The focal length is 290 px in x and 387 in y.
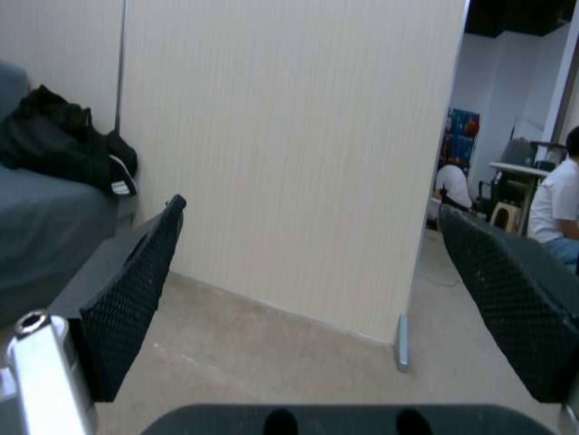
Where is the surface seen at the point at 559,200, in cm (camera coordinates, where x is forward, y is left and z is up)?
(214.2, -195.6, 9.6)

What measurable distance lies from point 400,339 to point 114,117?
53.97 inches

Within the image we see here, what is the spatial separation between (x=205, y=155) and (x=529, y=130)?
6457 mm

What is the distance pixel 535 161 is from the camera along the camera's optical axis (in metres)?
2.592

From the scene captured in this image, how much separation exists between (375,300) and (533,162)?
2346 millimetres

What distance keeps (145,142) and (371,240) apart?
39.47 inches

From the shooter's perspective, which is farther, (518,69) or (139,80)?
(518,69)

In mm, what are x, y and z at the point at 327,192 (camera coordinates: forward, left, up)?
(1180, -143, 77)

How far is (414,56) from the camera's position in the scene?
3.508 feet

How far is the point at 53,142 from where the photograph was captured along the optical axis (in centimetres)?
104.9

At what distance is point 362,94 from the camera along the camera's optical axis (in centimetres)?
111.3

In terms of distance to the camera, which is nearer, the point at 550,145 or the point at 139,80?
the point at 139,80

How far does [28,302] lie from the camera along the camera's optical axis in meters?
0.879

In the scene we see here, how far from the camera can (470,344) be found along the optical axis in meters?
1.373

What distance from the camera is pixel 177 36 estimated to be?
1.189m

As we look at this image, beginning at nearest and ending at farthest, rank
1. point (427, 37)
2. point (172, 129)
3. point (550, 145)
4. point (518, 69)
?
1. point (427, 37)
2. point (172, 129)
3. point (550, 145)
4. point (518, 69)

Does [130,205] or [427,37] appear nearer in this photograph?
[427,37]

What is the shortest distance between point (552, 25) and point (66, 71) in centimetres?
791.9

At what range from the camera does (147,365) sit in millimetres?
839

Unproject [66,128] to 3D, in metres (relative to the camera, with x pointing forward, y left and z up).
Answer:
(1.127, 0.864, 0.258)

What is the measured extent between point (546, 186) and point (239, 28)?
2403 millimetres

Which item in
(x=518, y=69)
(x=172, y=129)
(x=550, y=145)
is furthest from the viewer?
(x=518, y=69)

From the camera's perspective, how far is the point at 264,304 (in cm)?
127.3
